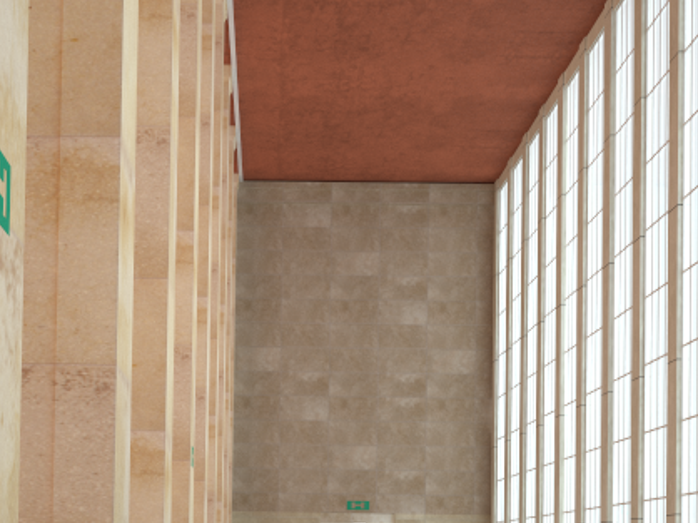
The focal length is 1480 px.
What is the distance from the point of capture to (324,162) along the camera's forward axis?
2344 inches

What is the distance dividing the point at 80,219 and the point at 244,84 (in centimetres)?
3703

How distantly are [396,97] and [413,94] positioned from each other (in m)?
0.64

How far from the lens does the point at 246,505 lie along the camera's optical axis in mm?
59640

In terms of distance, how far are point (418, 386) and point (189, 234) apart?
115 feet

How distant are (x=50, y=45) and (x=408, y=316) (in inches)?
1900

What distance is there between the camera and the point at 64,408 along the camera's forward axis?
13083 millimetres

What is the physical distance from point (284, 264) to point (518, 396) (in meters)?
11.9

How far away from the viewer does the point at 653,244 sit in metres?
37.2

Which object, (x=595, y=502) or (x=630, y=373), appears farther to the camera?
(x=595, y=502)

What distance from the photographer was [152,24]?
815 inches

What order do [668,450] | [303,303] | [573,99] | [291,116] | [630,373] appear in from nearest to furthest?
1. [668,450]
2. [630,373]
3. [573,99]
4. [291,116]
5. [303,303]

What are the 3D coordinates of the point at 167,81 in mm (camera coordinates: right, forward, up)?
(-2469, 20571, 2413)

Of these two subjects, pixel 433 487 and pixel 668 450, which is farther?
pixel 433 487

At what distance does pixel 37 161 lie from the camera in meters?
13.5

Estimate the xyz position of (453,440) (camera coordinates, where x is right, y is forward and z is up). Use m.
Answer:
(4.29, 60.66, -7.28)

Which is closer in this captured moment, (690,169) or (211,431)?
(690,169)

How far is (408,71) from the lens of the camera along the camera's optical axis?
48.9 meters

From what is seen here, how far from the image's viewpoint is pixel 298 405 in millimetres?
60590

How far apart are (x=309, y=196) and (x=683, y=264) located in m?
29.3

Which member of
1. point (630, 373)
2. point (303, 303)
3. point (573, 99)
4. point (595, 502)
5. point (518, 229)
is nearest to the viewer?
point (630, 373)

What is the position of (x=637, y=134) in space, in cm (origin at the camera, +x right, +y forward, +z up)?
(721, 3891, 309)

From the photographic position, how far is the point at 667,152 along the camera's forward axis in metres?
36.4
